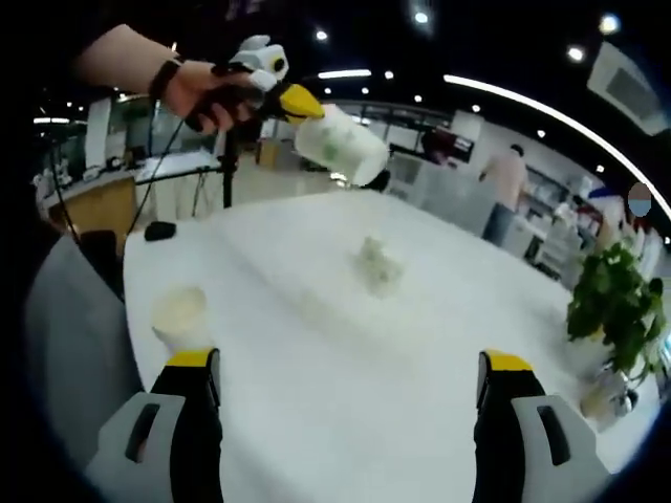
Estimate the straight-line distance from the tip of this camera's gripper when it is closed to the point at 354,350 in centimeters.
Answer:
18.2

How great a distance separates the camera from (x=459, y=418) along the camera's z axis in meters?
0.206

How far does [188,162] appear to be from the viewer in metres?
0.519

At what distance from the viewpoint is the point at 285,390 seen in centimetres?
21.7

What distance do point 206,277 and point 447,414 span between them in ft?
1.456

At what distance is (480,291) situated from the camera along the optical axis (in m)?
0.502

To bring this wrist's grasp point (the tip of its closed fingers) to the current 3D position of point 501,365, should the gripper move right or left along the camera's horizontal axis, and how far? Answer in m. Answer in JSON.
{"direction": "right", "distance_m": 0.061}

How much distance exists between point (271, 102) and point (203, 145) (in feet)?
2.230

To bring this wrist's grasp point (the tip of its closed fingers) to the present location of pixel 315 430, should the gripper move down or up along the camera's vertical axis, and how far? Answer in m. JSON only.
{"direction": "down", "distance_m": 0.130}

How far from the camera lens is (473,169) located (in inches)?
161.03

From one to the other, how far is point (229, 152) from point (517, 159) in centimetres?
250.1

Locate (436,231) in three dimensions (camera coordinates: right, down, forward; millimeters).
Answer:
(370, -99, 857)

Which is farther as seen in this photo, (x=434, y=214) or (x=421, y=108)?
(x=421, y=108)

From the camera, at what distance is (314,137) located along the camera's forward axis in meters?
0.199

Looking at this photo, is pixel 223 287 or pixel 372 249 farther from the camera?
pixel 372 249

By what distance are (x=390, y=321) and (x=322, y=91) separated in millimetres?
6955

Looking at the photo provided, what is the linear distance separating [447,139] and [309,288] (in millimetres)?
2963

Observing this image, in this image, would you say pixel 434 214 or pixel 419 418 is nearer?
pixel 419 418

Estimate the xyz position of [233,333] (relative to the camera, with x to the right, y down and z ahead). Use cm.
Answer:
(-15.6, 10.9, 26.7)

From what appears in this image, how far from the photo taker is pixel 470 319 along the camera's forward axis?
1.300ft

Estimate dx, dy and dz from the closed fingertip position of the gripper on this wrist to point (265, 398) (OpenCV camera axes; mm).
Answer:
(-102, 106, 73)

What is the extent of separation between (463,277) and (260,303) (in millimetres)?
511

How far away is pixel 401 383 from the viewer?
0.254m

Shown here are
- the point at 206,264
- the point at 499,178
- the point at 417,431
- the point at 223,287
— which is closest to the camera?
the point at 417,431

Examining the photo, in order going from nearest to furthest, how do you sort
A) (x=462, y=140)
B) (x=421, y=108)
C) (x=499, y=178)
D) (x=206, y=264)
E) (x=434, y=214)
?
(x=206, y=264) < (x=434, y=214) < (x=499, y=178) < (x=462, y=140) < (x=421, y=108)

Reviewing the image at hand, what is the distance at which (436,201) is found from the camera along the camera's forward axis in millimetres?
1076

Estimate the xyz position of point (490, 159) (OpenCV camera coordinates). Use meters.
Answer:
(1.592, -1.058, 1.925)
